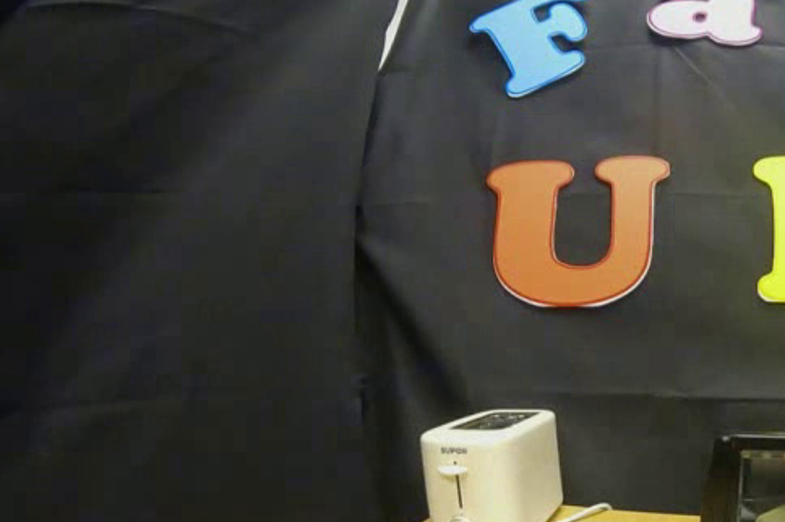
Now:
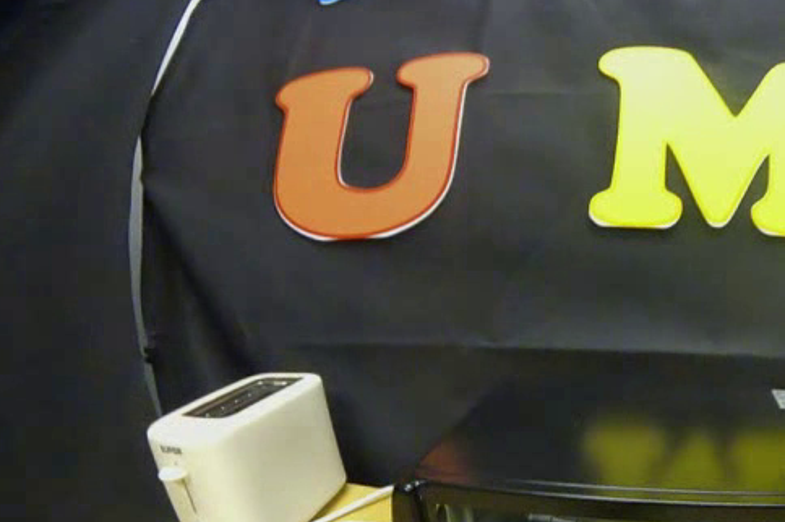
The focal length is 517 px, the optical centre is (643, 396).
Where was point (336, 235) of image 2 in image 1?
[553, 303]
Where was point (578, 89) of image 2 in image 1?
[739, 191]
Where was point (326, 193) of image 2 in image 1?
[543, 267]
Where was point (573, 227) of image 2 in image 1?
[745, 303]
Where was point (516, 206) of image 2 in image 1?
[700, 286]
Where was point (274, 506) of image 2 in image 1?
[528, 506]
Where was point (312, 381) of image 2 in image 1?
[547, 415]
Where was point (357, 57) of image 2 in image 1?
[556, 151]
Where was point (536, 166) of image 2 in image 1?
[713, 253]
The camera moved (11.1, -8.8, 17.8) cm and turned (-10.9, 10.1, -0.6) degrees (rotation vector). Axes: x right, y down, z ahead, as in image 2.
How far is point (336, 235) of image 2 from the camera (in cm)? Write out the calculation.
Same point in image 1: (553, 303)
Lens distortion: too large to triangulate
Depth ≈ 53.9 cm
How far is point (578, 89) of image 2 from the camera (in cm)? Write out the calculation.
Same point in image 1: (739, 191)
Lens distortion: too large to triangulate
Depth ≈ 52.5 cm
